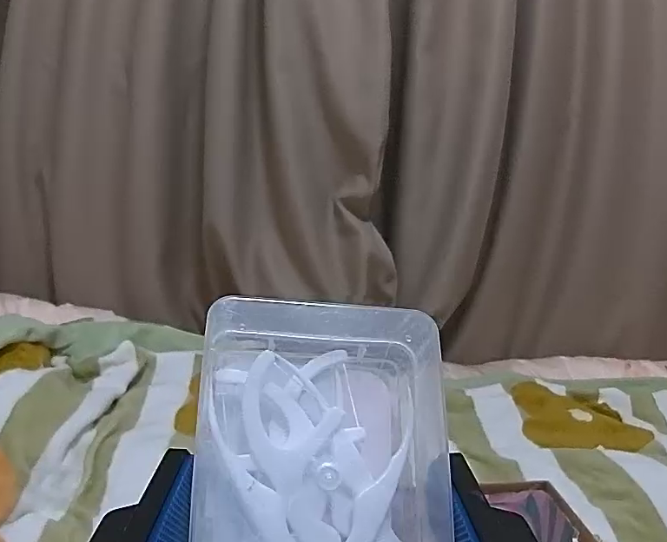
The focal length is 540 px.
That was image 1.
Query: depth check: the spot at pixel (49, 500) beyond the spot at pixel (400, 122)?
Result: No.
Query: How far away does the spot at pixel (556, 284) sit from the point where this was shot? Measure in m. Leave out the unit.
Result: 1.18
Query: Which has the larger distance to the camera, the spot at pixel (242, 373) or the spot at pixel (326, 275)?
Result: spot at pixel (326, 275)
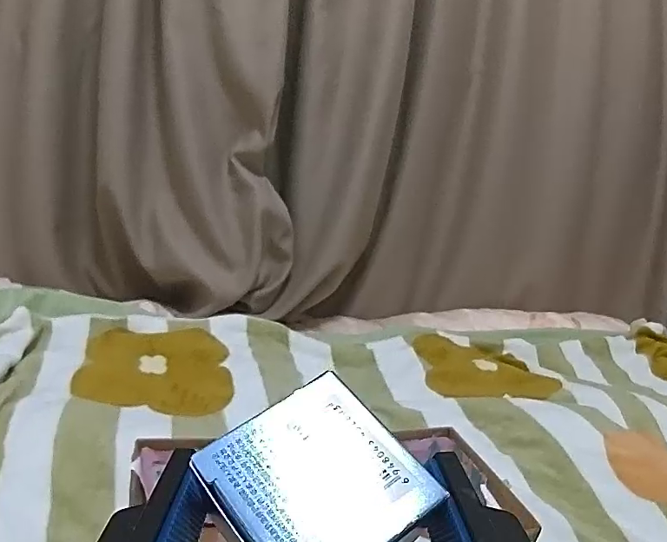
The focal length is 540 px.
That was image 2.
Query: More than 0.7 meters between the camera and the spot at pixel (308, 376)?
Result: Yes.
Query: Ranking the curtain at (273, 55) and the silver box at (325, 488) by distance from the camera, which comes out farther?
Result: curtain
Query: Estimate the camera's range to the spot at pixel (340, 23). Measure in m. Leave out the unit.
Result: 0.97
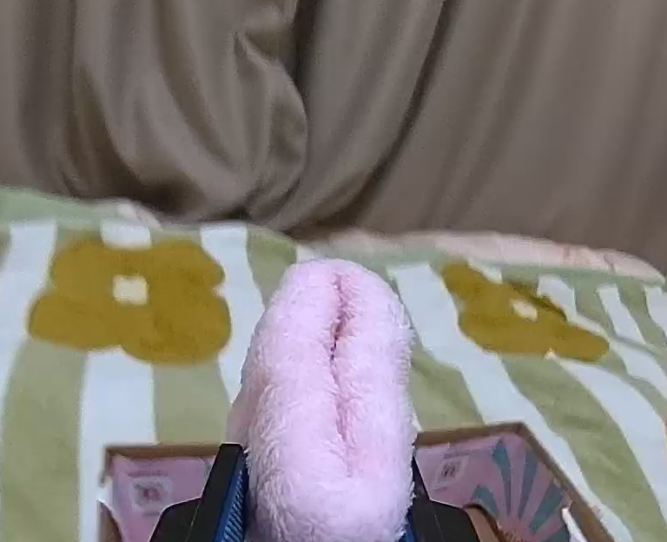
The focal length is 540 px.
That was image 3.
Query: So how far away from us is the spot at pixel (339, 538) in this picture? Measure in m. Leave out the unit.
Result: 0.09
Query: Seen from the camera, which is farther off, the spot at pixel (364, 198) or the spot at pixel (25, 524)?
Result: spot at pixel (364, 198)
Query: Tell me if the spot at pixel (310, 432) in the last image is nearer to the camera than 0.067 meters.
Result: No.
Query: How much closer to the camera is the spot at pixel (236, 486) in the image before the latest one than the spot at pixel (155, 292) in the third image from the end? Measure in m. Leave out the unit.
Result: 0.99
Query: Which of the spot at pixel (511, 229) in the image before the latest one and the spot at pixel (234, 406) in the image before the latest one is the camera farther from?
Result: spot at pixel (511, 229) in the image before the latest one
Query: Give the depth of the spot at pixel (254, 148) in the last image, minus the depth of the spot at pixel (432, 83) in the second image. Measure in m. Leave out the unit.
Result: -0.27
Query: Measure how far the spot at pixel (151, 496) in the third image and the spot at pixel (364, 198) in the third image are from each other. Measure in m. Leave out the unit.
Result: 0.78
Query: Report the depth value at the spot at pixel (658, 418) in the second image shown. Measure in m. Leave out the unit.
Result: 0.76
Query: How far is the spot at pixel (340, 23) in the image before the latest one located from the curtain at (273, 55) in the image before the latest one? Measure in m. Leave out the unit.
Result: 0.15
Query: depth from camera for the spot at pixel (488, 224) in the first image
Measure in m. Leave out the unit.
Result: 1.12
